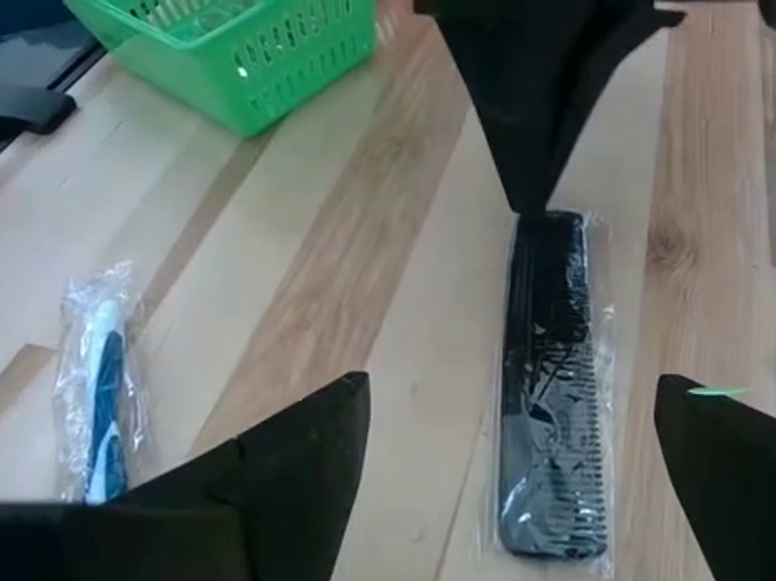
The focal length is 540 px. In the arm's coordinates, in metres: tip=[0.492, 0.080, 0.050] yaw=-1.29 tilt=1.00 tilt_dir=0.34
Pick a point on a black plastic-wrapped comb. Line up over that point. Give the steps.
Black plastic-wrapped comb: at (553, 501)
Spot straight below the gripper: (518, 491)
Offset right in the image ≈ 0.011 m
Offset up in the image ≈ -0.003 m
Image right, in the arm's axes = (cos(yaw), sin(yaw)) = (cos(-1.29), sin(-1.29)) = (0.277, -0.961)
Image up, in the arm's axes = (-sin(yaw), cos(yaw)) = (0.961, 0.277)
Move = offset right · image right + offset up · image up = 0.011 · (0.277, -0.961) + (-0.003) · (0.961, 0.277) = (0.000, -0.011) m
New position = tip + move = (0.492, 0.080) + (0.000, -0.011) = (0.492, 0.069) m
Distance to move = √(0.000² + (-0.011)²) = 0.011 m
Lined up before moving (within 0.02 m)? 0.011 < 0.02, so yes
